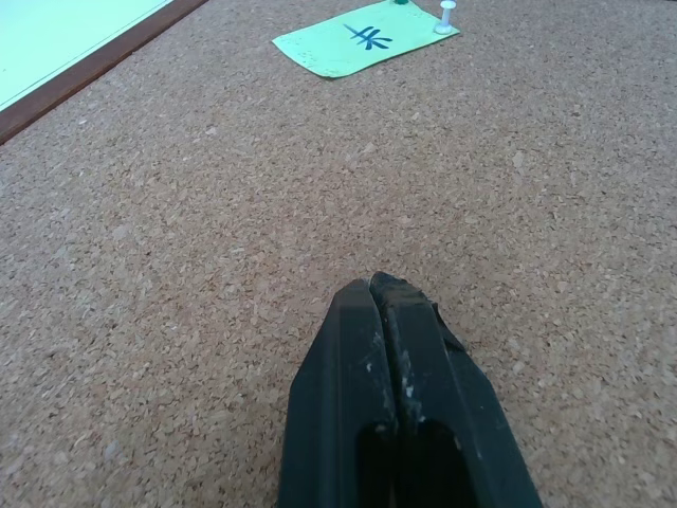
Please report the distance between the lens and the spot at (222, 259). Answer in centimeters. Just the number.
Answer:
11.9
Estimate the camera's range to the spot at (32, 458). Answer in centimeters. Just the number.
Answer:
9.0
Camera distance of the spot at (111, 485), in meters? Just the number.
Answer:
0.085
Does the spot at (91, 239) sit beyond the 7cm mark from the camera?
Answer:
yep
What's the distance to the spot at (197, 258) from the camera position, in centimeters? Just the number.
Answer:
12.0
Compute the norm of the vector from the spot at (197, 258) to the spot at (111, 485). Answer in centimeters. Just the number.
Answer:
5.9
